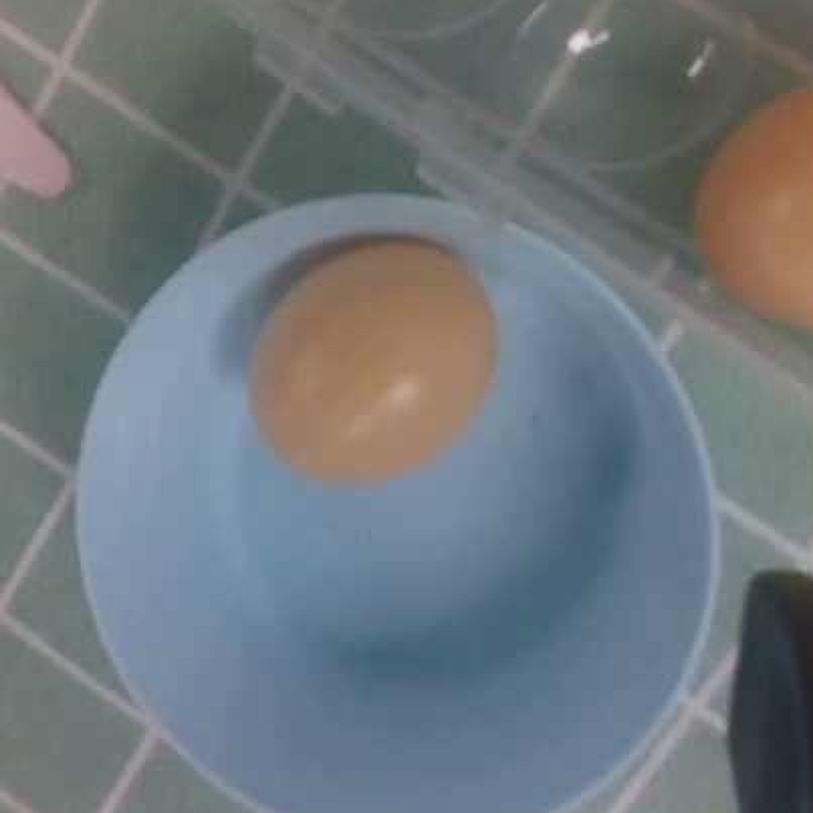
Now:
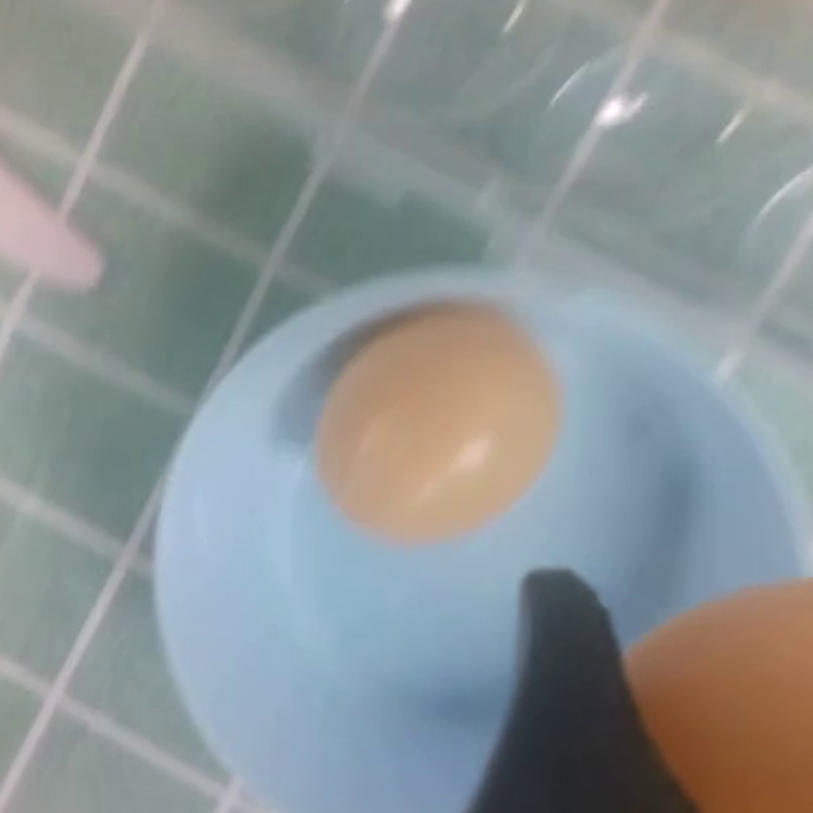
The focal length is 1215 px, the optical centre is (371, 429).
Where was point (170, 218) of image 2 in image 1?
[138, 133]
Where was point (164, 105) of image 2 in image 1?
[139, 16]
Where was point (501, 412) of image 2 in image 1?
[434, 346]
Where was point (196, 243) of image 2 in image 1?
[163, 160]
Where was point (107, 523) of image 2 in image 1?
[58, 442]
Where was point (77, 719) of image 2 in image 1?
[17, 637]
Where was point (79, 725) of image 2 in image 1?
[18, 643]
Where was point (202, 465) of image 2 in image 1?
[131, 381]
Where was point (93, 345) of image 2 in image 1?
[55, 260]
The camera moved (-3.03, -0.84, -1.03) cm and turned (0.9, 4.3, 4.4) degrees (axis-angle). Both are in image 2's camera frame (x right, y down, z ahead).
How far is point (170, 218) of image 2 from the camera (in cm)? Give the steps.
In image 1: (138, 133)
Lens distortion: small
With the camera's turn undone = (138, 133) rotated by (-0.9, -4.3, -4.4) degrees = (21, 170)
Parallax in x = 21 - 170 = -149 px
Pixels from centre = 21 - 371 = -350 px
Depth = (focal length × move right - pixels from centre × move ahead) / parallax = (1215 × (-3.03) - (-350) × (-1.03)) / (-149) = (-3681.45 - 360.5) / (-149) = -4041.95 / (-149) = 27.1 cm
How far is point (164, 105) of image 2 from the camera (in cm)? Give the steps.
In image 1: (139, 16)
Lens distortion: small
With the camera's turn undone = (139, 16) rotated by (-0.9, -4.3, -4.4) degrees = (14, 53)
Parallax in x = 14 - 164 = -150 px
Pixels from centre = 14 - 371 = -357 px
Depth = (focal length × move right - pixels from centre × move ahead) / parallax = (1215 × (-3.03) - (-357) × (-1.03)) / (-150) = (-3681.45 - 367.71) / (-150) = -4049.16 / (-150) = 27.0 cm
